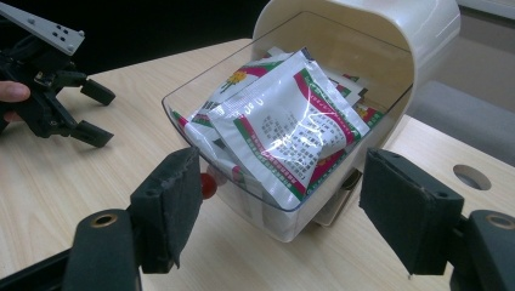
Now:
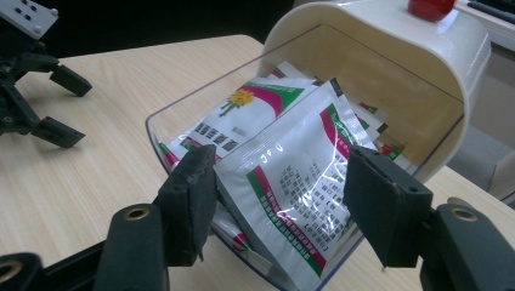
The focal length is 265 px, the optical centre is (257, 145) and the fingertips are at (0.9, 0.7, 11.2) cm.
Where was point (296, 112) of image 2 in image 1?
[273, 74]
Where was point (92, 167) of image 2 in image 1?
[122, 161]
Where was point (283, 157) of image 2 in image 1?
[263, 109]
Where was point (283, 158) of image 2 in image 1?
[263, 109]
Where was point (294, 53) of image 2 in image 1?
[282, 40]
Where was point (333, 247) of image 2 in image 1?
[309, 176]
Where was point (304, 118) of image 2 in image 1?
[279, 79]
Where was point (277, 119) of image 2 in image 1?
[256, 80]
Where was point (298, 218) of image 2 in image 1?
[279, 156]
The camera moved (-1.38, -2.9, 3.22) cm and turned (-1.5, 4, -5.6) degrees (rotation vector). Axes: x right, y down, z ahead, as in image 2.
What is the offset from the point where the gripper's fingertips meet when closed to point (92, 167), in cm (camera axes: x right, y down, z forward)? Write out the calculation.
Same point in image 1: (122, 161)
Lens distortion: small
Without the rotation = (122, 161) rotated by (1.5, -4, 5.6) degrees = (97, 140)
Parallax in y = 140 − 167 = -27 px
Pixels from centre = 140 − 145 = -5 px
Depth = (focal length × move down − pixels from centre × move ahead) / parallax = (265 × (-2.9) − (-5) × 3.22) / (-27) = (-768.5 − (-16.1)) / (-27) = -752.4 / (-27) = 27.9 cm
Right of the camera = (x − centre x) × depth / focal length = (92 − 257) × 27.9 / 265 = -17.4 cm
Down from the camera = (y − centre y) × depth / focal length = (167 − 145) × 27.9 / 265 = 2.3 cm
From the fingertips = (right, down, depth) − fingertips = (-17.4, 2.3, 27.9) − (0.9, 0.7, 11.2) = (-18.3, 1.6, 16.7) cm
Between the fingers? no
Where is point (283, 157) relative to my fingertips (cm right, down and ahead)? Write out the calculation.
Same point in image 1: (263, 109)
Lens distortion: small
Without the rotation = (263, 109) rotated by (1.5, -4, 5.6) degrees = (248, 102)
Parallax in y = 102 − 157 = -55 px
Pixels from centre = 102 − 145 = -43 px
Depth = (focal length × move down − pixels from centre × move ahead) / parallax = (265 × (-2.9) − (-43) × 3.22) / (-55) = (-768.5 − (-138.46)) / (-55) = -630.04 / (-55) = 11.5 cm
Right of the camera = (x − centre x) × depth / focal length = (283 − 257) × 11.5 / 265 = 1.1 cm
Down from the camera = (y − centre y) × depth / focal length = (157 − 145) × 11.5 / 265 = 0.5 cm
From the fingertips = (right, down, depth) − fingertips = (1.1, 0.5, 11.5) − (0.9, 0.7, 11.2) = (0.2, -0.2, 0.3) cm
Between the fingers? yes
